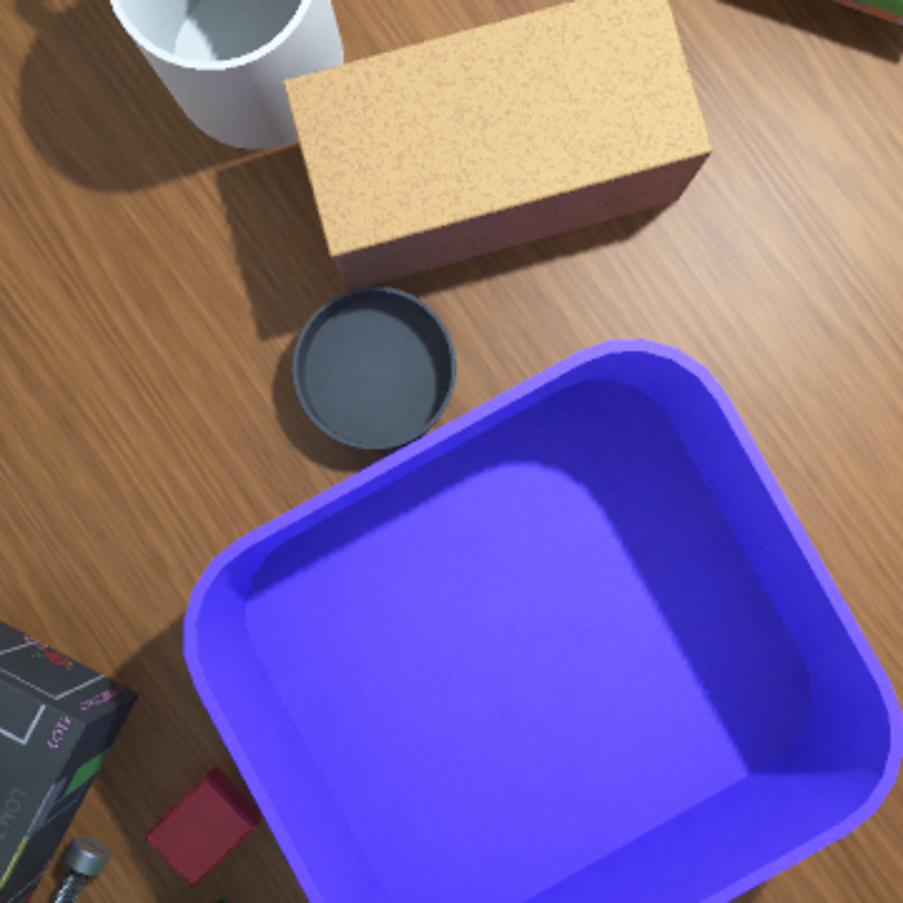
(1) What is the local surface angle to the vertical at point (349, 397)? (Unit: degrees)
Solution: Approx. 90°.
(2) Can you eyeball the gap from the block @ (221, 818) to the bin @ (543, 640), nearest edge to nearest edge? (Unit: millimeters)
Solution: Approx. 29 mm.
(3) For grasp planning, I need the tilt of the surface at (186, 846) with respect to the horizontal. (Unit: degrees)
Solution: Approx. 0°.
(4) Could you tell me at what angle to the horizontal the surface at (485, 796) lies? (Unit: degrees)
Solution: Approx. 0°.
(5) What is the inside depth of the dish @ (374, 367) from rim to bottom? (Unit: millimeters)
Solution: Approx. 17 mm.
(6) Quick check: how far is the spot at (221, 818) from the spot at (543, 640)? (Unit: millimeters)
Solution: Approx. 165 mm.
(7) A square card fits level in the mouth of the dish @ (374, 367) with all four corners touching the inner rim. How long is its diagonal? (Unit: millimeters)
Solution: Approx. 70 mm.
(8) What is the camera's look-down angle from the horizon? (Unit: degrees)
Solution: Approx. 87°.
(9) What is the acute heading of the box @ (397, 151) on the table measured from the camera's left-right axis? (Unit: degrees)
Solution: Approx. 16°.
